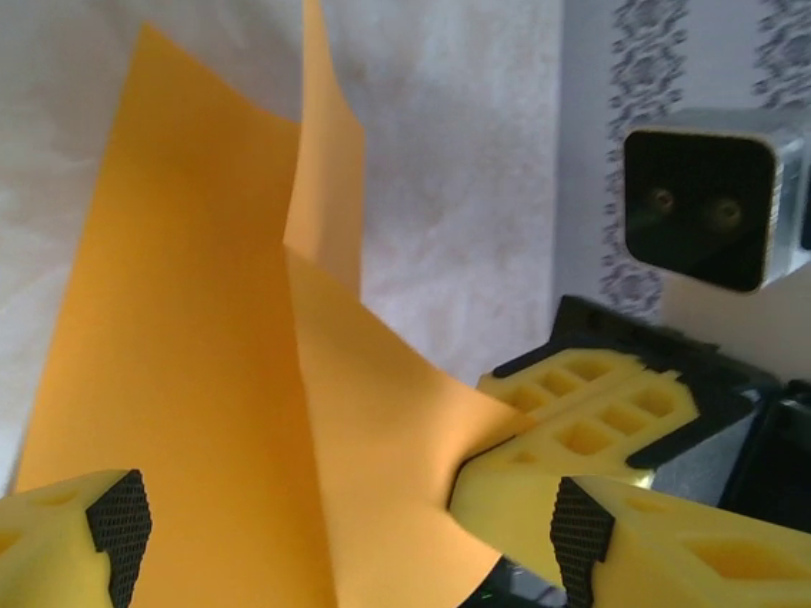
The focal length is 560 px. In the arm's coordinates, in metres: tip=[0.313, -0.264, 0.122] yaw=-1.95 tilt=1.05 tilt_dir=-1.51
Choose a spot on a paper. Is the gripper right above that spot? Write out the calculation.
Paper: pixel (210, 366)
Going straight down, the gripper lands at: (15, 402)
Offset right in the picture ≈ 0.068 m
Offset up in the picture ≈ -0.001 m
Picture right, in the arm's axes = (cos(yaw), sin(yaw)) = (cos(-1.95), sin(-1.95)) = (-0.370, -0.929)
Picture up, in the arm's axes = (-sin(yaw), cos(yaw)) = (0.929, -0.370)
Move = offset right × picture right + offset up × picture up = 0.068 × (-0.370, -0.929) + (-0.001) × (0.929, -0.370) = (-0.026, -0.063) m
Target = tip + move = (0.313, -0.264) + (-0.026, -0.063) = (0.287, -0.327) m
Length of the move = √((-0.026)² + (-0.063)²) = 0.068 m
Lined up (within 0.02 m)? 0.068 ≥ 0.02, so no
